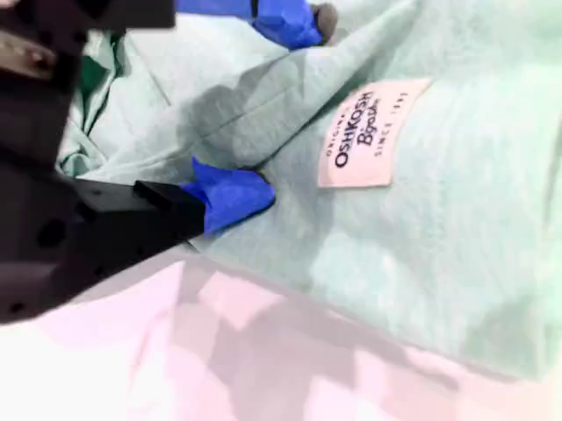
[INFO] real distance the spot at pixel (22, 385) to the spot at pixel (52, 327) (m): 0.035
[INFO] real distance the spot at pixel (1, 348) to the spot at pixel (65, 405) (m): 0.072
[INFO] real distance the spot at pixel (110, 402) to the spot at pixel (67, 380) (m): 0.033
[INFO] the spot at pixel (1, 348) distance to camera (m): 0.211
